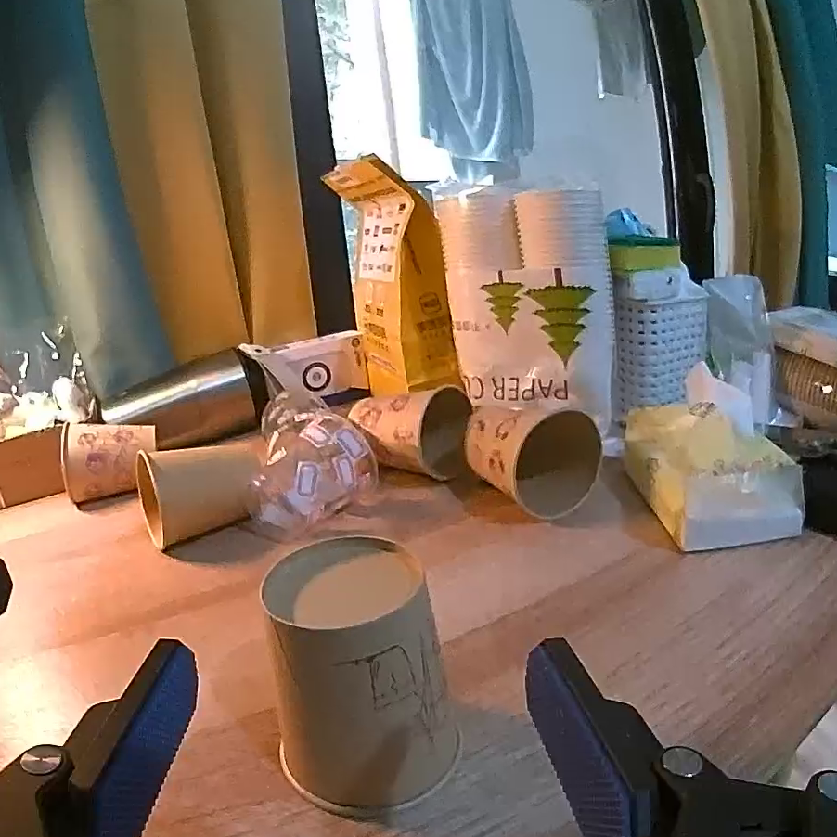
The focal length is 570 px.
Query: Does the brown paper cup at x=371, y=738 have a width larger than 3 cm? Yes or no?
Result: Yes.
